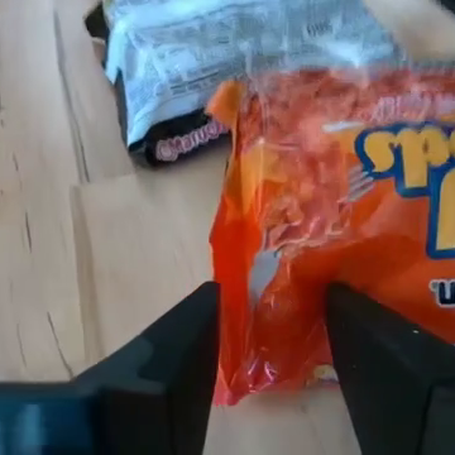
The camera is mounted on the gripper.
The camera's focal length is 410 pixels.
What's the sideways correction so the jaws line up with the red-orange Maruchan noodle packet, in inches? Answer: 1.6 inches right.
